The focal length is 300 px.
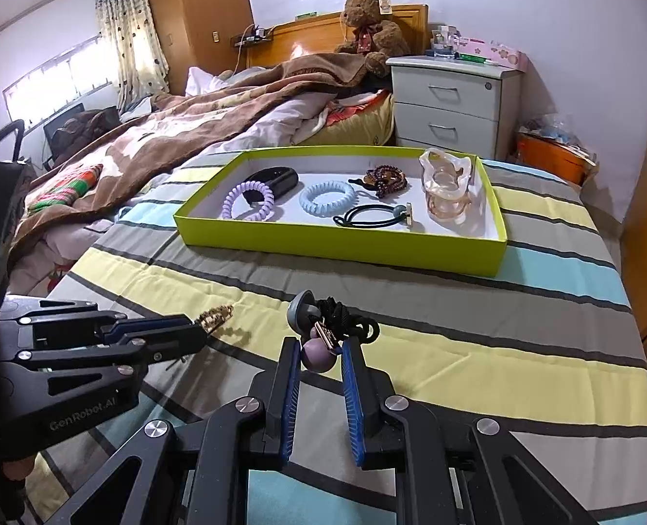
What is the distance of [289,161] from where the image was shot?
1.125 ft

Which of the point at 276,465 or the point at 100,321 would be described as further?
the point at 100,321

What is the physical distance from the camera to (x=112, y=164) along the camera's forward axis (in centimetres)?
77.7

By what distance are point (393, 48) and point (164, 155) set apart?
3.025ft

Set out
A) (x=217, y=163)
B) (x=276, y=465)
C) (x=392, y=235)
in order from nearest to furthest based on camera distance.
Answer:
1. (x=276, y=465)
2. (x=392, y=235)
3. (x=217, y=163)

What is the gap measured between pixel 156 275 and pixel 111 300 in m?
0.05

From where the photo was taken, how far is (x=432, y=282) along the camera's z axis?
0.20 m

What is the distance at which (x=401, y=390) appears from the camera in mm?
145

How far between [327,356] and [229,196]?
0.22 metres

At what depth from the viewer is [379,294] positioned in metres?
0.20

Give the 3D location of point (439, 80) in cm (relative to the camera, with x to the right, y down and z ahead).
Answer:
(37.1, -58.3, 77.3)

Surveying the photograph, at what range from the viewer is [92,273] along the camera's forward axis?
26.4 centimetres

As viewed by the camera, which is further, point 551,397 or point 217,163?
point 217,163

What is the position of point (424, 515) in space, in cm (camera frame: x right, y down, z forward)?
(2.0, 4.9, 4.0)

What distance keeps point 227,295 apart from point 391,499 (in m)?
0.17

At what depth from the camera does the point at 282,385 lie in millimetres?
87

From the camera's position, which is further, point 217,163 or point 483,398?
point 217,163

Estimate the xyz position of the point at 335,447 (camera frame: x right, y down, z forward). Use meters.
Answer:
(0.007, 0.091, 0.127)

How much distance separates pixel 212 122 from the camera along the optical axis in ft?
3.04

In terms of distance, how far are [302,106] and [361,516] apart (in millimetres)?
940

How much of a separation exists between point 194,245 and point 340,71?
1.05 m

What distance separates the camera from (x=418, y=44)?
3.311 ft

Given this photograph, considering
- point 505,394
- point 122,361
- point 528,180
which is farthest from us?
point 528,180
